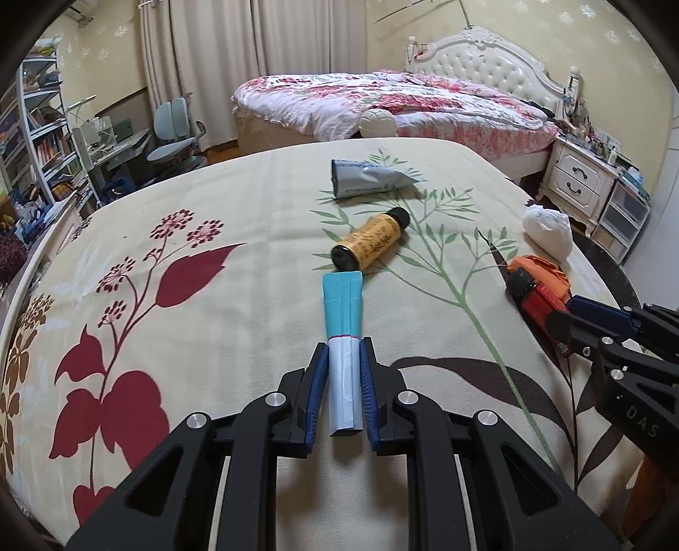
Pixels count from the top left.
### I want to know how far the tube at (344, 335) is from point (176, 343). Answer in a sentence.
The direct distance between the tube at (344, 335) and point (176, 343) works out to 0.111 m.

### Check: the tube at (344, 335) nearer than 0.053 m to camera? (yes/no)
no

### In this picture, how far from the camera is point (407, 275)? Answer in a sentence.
Relative to the camera, point (407, 275) sits at a depth of 0.172 m.

